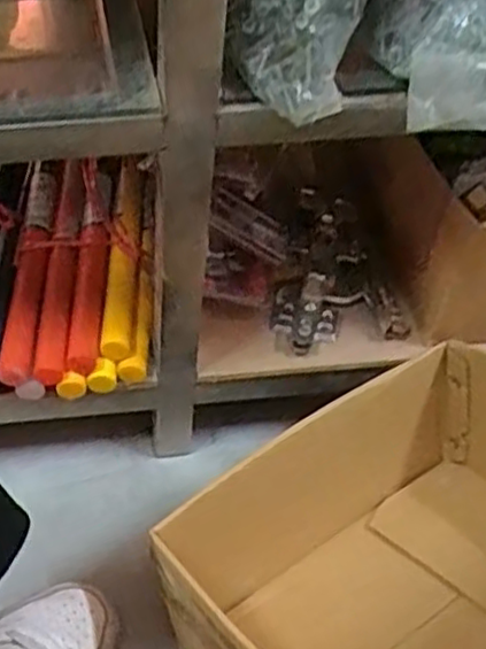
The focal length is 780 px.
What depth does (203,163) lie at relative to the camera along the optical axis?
0.465 m

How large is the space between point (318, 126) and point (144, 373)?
0.228 m

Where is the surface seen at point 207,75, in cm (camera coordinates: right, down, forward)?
(-2.0, -12.6, 42.6)

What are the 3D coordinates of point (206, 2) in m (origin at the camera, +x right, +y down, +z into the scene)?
(-0.020, -0.153, 0.404)

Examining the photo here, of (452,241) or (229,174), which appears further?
(229,174)

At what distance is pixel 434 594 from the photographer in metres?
0.569

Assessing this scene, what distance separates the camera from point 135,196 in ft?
2.229

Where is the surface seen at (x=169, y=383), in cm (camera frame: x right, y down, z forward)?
(-5.8, 4.7, 60.5)

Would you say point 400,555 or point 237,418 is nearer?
point 400,555

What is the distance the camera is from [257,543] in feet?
1.906

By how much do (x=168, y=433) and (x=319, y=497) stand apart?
14.6 cm

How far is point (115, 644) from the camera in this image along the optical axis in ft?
1.777

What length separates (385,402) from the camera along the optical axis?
61.4 centimetres

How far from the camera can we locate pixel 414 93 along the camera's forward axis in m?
0.421

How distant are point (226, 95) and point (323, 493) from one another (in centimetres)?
31.1

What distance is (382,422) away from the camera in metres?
0.620

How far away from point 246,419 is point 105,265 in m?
0.193

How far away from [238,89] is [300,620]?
1.203ft

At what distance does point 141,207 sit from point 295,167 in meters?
0.141

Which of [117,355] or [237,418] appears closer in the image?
[117,355]

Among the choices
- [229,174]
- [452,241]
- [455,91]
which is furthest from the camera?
[229,174]

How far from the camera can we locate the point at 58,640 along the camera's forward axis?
1.674 ft

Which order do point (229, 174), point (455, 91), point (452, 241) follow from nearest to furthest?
point (455, 91), point (452, 241), point (229, 174)
